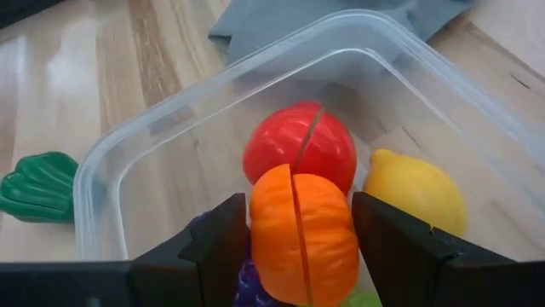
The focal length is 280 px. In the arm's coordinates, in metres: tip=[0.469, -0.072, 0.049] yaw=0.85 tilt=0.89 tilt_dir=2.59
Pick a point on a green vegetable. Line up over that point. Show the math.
Green vegetable: pixel (38, 187)
Going straight down, the gripper lands at: (300, 202)
Error right in the image ≈ -0.170 m
Error up in the image ≈ 0.029 m
Image right, in the arm's axes = (cos(yaw), sin(yaw)) = (cos(0.85), sin(0.85)) = (0.660, 0.751)
Image up, in the arm's axes = (-sin(yaw), cos(yaw)) = (-0.751, 0.660)
Move = error right × image right + error up × image up = -0.170 × (0.660, 0.751) + 0.029 × (-0.751, 0.660) = (-0.134, -0.109) m
New position = tip + move = (0.469, -0.072) + (-0.134, -0.109) = (0.335, -0.181) m
Distance to move = √((-0.134)² + (-0.109)²) = 0.173 m
Already lined up (within 0.02 m)? 0.173 ≥ 0.02, so no
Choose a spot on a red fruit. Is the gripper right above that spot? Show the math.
Red fruit: pixel (300, 145)
Going straight down, the gripper lands at: (300, 202)
Error right in the image ≈ 0.000 m
Error up in the image ≈ 0.028 m
Image right, in the arm's axes = (cos(yaw), sin(yaw)) = (cos(0.85), sin(0.85)) = (0.660, 0.751)
Image up, in the arm's axes = (-sin(yaw), cos(yaw)) = (-0.751, 0.660)
Move = error right × image right + error up × image up = 0.000 × (0.660, 0.751) + 0.028 × (-0.751, 0.660) = (-0.021, 0.018) m
New position = tip + move = (0.469, -0.072) + (-0.021, 0.018) = (0.448, -0.054) m
Distance to move = √((-0.021)² + 0.018²) = 0.028 m
Lined up (within 0.02 m)? 0.028 ≥ 0.02, so no
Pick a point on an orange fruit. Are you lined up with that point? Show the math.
Orange fruit: pixel (304, 239)
Going straight down, the gripper lands at: (300, 202)
Error right in the image ≈ 0.002 m
Error up in the image ≈ -0.018 m
Image right, in the arm's axes = (cos(yaw), sin(yaw)) = (cos(0.85), sin(0.85)) = (0.660, 0.751)
Image up, in the arm's axes = (-sin(yaw), cos(yaw)) = (-0.751, 0.660)
Move = error right × image right + error up × image up = 0.002 × (0.660, 0.751) + (-0.018) × (-0.751, 0.660) = (0.015, -0.010) m
New position = tip + move = (0.469, -0.072) + (0.015, -0.010) = (0.484, -0.082) m
Distance to move = √(0.015² + (-0.010)²) = 0.018 m
Lined up (within 0.02 m)? 0.018 < 0.02, so yes
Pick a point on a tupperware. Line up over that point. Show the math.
Tupperware: pixel (111, 162)
Going straight down, the gripper lands at: (300, 202)
Error right in the image ≈ -0.091 m
Error up in the image ≈ 0.024 m
Image right, in the arm's axes = (cos(yaw), sin(yaw)) = (cos(0.85), sin(0.85)) = (0.660, 0.751)
Image up, in the arm's axes = (-sin(yaw), cos(yaw)) = (-0.751, 0.660)
Move = error right × image right + error up × image up = -0.091 × (0.660, 0.751) + 0.024 × (-0.751, 0.660) = (-0.078, -0.053) m
New position = tip + move = (0.469, -0.072) + (-0.078, -0.053) = (0.391, -0.125) m
Distance to move = √((-0.078)² + (-0.053)²) = 0.094 m
Already lined up (within 0.02 m)? 0.094 ≥ 0.02, so no
